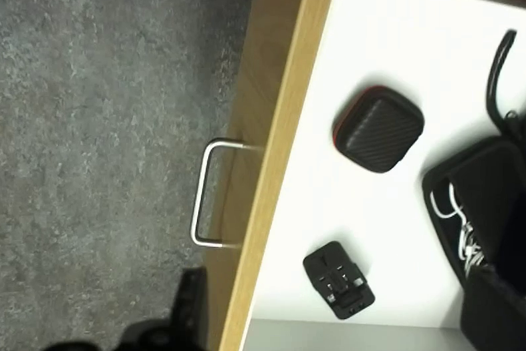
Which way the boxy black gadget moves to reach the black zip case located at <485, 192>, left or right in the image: right.
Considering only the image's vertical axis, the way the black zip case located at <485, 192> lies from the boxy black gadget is up.
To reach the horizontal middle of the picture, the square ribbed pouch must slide left.
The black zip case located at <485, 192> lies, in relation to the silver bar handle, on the right side of it in the image.
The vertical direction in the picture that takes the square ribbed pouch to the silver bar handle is down.
